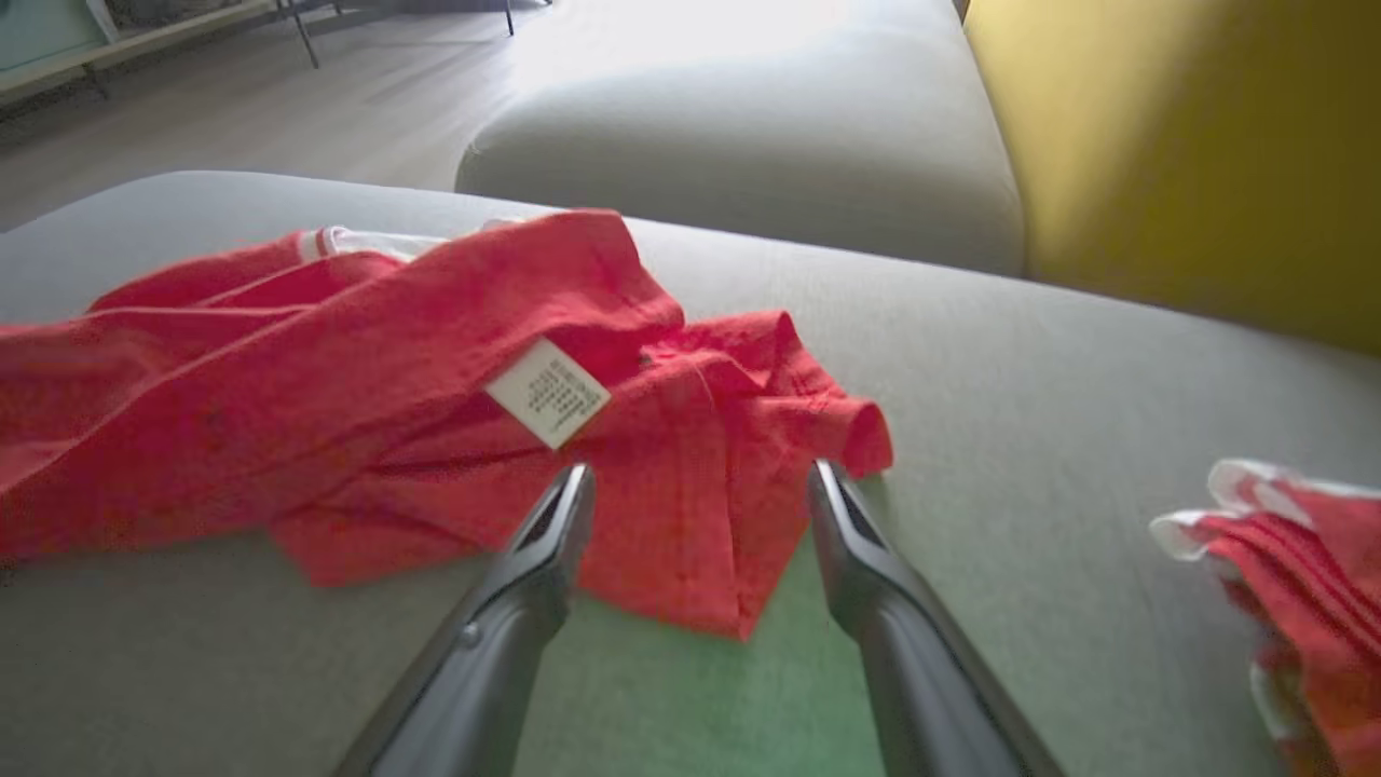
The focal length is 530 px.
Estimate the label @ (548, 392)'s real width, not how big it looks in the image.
Approx. 1.1 in.
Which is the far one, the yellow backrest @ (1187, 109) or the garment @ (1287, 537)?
The yellow backrest.
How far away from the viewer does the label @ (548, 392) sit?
Approx. 6.3 in.
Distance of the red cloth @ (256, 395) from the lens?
Approx. 6.0 in.
